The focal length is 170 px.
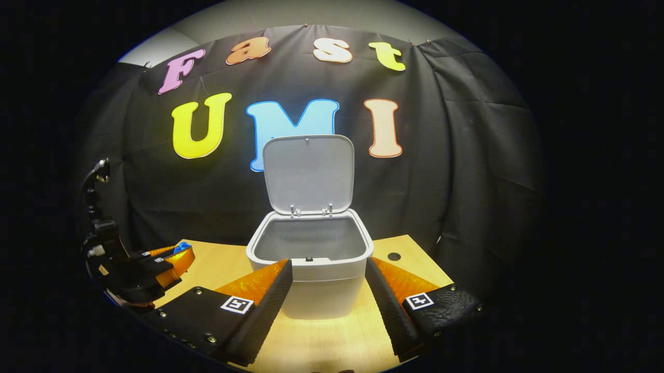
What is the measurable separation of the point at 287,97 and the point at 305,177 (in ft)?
1.43

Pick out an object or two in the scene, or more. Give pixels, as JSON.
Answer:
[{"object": "bin", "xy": [310, 259]}, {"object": "wooden tabletop", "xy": [321, 336]}]

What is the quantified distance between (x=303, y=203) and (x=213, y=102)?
0.62 metres

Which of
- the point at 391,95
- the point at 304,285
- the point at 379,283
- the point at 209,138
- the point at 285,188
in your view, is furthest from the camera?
the point at 391,95

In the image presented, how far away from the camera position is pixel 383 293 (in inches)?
3.53

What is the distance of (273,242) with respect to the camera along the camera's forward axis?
380mm

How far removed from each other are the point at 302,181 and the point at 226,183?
15.73 inches

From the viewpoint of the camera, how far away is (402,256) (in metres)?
0.59

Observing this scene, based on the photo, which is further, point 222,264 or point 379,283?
point 222,264

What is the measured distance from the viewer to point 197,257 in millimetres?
463

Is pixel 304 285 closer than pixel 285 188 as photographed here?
Yes

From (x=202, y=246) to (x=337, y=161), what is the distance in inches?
28.40

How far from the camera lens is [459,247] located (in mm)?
633

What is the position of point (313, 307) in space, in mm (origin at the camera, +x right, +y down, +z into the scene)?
(-36, 287, 269)

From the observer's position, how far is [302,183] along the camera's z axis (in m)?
0.37

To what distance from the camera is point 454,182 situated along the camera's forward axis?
677 mm

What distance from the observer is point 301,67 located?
513 millimetres

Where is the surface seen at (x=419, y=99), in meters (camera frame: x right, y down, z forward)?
(0.466, -0.537, 0.634)
